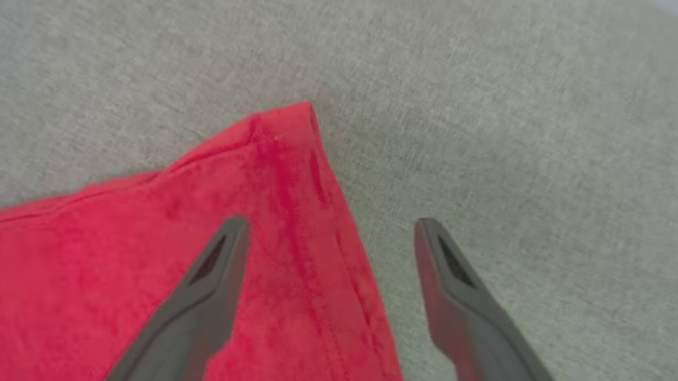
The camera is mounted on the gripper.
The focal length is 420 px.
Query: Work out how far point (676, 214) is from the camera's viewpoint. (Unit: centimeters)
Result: 22.5cm
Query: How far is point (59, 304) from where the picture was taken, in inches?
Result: 6.2in
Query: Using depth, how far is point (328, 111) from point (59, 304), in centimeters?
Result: 13.3cm
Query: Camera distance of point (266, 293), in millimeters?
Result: 173mm
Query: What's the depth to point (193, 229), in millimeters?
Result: 167mm
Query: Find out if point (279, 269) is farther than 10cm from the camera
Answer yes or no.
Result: yes
